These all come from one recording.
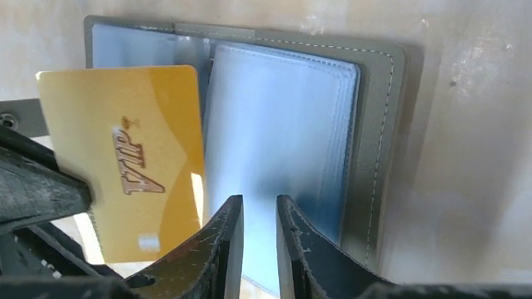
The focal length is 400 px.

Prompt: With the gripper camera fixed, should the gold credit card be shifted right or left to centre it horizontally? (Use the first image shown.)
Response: right

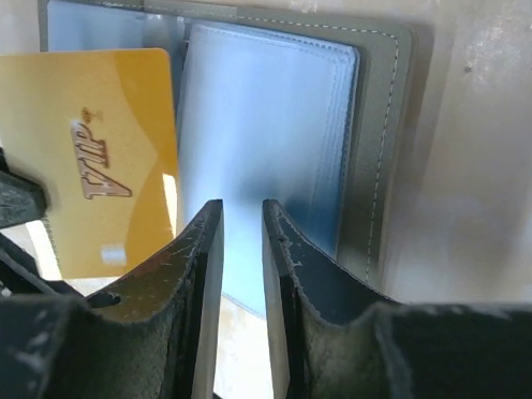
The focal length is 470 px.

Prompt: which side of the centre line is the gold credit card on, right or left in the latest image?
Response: left

